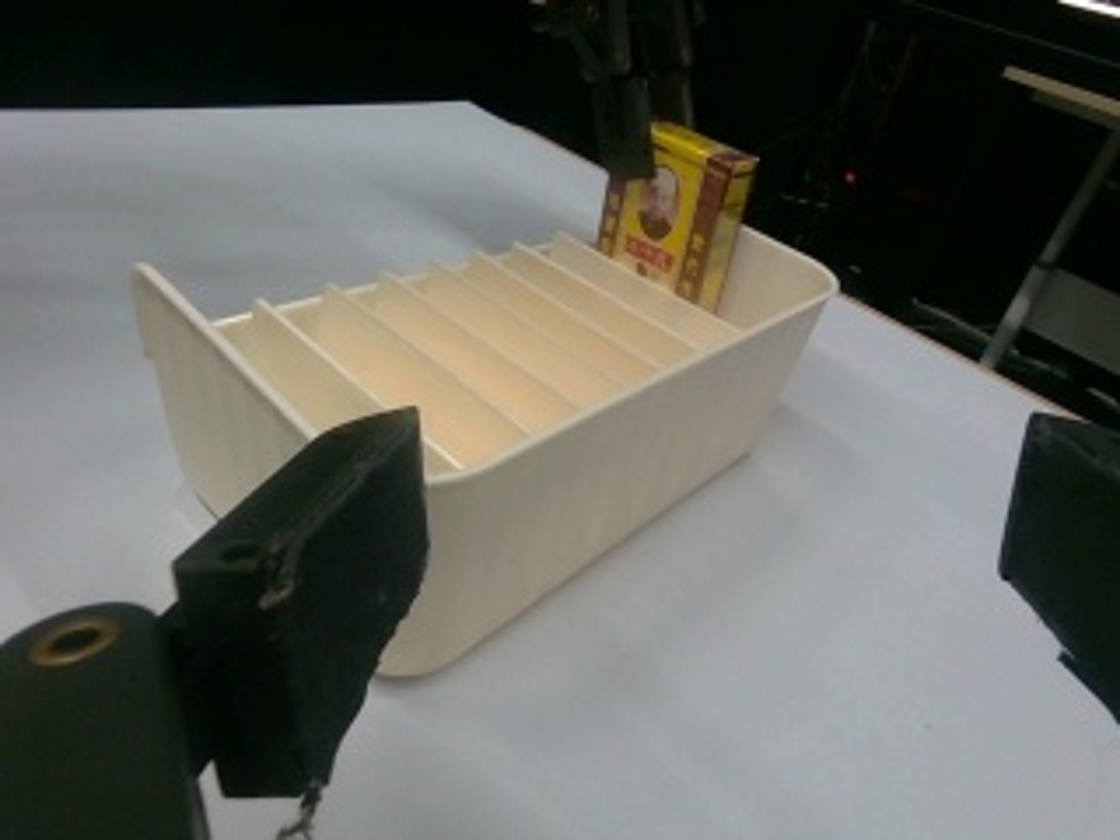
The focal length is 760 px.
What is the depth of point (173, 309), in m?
0.202
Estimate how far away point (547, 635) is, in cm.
25.7
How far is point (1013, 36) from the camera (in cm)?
115.4
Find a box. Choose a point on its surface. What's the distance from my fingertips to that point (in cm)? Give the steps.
Where the fingertips would meet: at (699, 463), depth ≈ 11.2 cm
Box: at (673, 215), depth ≈ 33.0 cm
Ahead = object depth − fingertip depth = 33.0 − 11.2 = 21.8 cm
Right of the fingertips ≈ 0.6 cm
Down from the fingertips ≈ -9.5 cm
Straight-line distance = √(ahead² + right² + down²) = √(21.8² + 0.6² + (-9.5)²) = 23.8 cm
